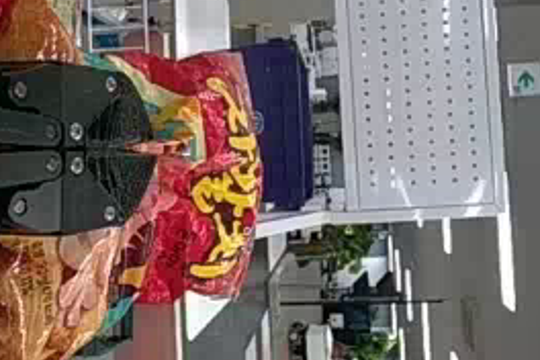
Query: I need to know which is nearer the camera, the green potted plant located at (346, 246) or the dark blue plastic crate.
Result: dark blue plastic crate
